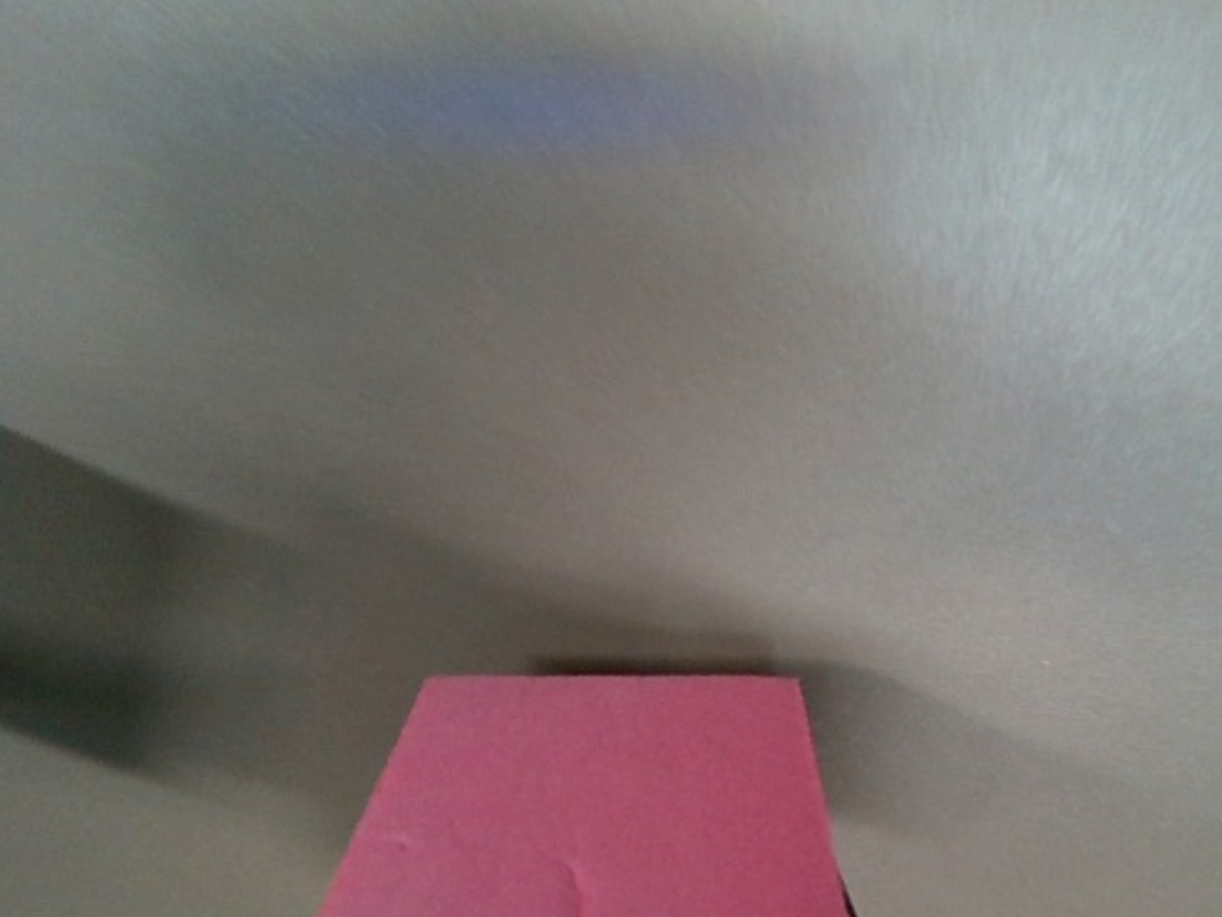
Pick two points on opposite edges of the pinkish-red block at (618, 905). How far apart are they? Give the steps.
Real size: about 5.9 cm
Edges: (324, 905), (843, 905)
Apparent size = 843 - 324 = 519 px
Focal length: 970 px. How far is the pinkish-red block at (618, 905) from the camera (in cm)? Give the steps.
Depth = focal length * real size / apparent size = 970 * 5.9 / 519 = 11.0 cm
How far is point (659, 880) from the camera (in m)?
0.112
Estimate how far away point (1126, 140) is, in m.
0.134
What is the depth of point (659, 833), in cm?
12.0
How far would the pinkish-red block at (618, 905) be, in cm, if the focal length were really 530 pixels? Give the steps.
Depth = focal length * real size / apparent size = 530 * 5.9 / 519 = 6.0 cm
